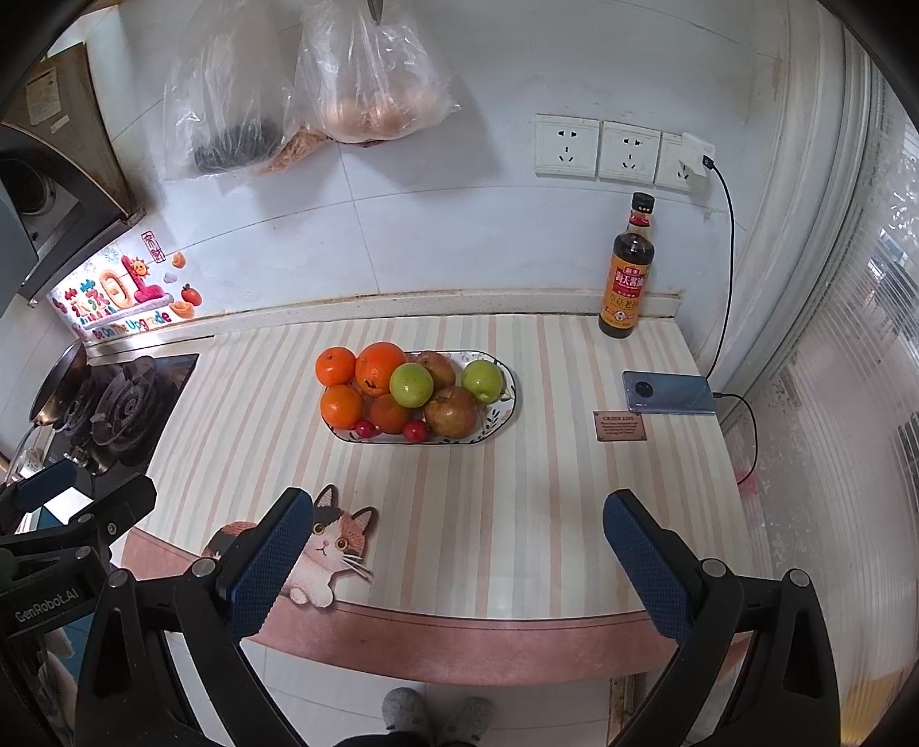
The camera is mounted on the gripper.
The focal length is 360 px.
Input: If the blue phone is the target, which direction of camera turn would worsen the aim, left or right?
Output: left
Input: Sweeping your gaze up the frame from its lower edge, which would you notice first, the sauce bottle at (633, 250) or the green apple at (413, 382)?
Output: the green apple
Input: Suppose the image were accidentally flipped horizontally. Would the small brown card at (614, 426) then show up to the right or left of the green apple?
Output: left
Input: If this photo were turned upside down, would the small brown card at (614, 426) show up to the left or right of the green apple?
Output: left
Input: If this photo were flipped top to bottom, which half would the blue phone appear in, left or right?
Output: right
